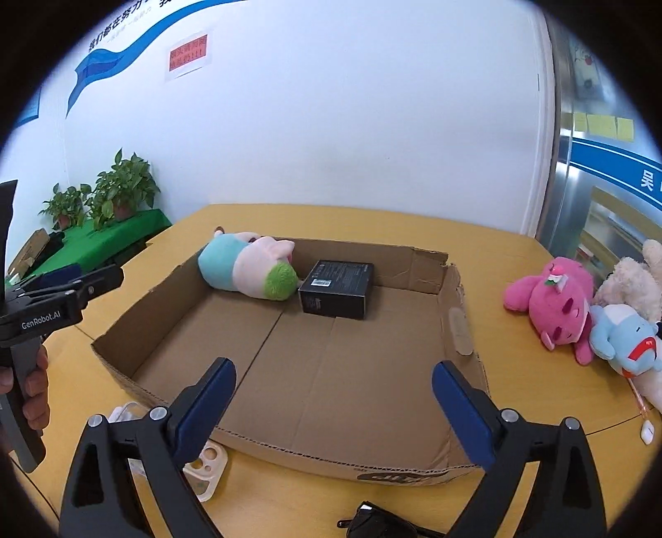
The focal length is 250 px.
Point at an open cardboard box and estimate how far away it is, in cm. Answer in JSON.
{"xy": [137, 315], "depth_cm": 28.3}
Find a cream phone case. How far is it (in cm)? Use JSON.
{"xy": [207, 468], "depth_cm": 18.3}
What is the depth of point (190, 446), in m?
0.06
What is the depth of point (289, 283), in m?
0.38
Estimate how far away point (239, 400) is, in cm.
26.5
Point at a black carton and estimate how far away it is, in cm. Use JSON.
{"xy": [337, 288], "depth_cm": 37.5}
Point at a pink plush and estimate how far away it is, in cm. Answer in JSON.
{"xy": [550, 302], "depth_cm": 30.2}
